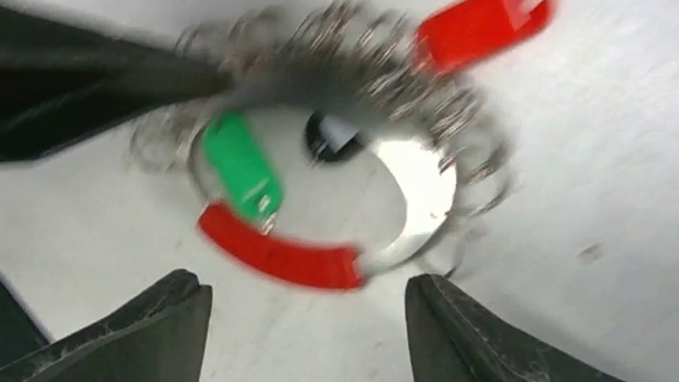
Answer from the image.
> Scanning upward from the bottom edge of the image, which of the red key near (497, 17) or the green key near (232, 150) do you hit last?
the red key
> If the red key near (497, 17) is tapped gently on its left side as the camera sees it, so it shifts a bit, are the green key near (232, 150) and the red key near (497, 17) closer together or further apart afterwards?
further apart
